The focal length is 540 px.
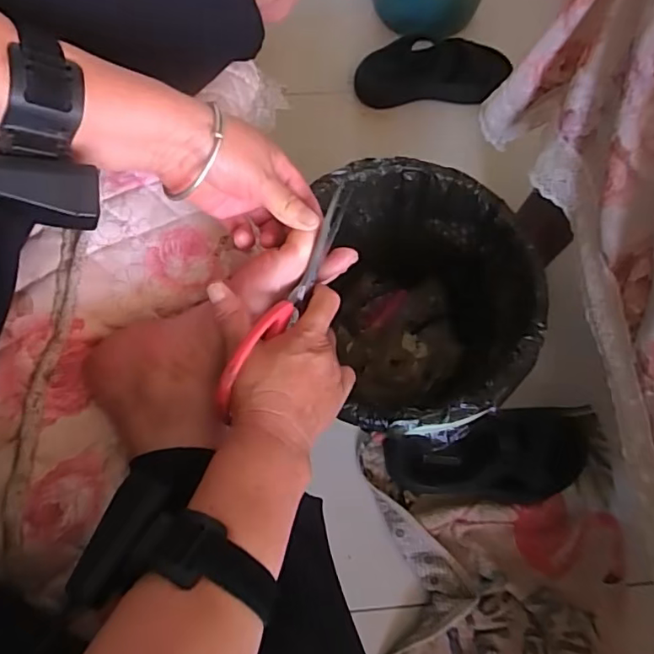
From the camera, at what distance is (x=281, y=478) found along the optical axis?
0.32m

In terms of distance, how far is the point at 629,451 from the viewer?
52.4cm

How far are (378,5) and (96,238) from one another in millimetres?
769

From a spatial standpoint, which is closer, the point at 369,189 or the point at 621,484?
the point at 369,189

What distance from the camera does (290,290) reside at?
1.306 feet

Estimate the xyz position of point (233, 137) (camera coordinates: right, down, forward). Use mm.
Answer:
(-61, -123, 349)

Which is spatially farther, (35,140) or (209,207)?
(209,207)

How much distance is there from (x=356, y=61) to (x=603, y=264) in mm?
620

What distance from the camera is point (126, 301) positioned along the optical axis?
0.43 m

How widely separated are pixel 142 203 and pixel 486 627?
0.65 meters

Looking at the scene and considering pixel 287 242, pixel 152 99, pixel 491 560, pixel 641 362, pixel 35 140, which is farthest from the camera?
pixel 491 560

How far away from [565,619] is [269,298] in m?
0.60

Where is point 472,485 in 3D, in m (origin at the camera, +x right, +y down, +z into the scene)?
(0.187, 0.203, 0.691)

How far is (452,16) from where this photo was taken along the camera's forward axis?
0.91 m

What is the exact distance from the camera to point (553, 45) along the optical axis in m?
0.57

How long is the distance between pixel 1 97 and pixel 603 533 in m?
0.81

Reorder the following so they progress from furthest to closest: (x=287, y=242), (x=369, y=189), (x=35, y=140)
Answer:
(x=369, y=189)
(x=287, y=242)
(x=35, y=140)

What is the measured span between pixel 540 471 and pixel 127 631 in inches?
22.51

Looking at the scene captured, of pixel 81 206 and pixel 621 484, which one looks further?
pixel 621 484

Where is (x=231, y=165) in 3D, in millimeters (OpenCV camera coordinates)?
(-63, -106, 353)

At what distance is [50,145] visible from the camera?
29.2 cm

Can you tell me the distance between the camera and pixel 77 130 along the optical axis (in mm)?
301

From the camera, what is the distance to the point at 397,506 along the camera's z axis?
0.71m
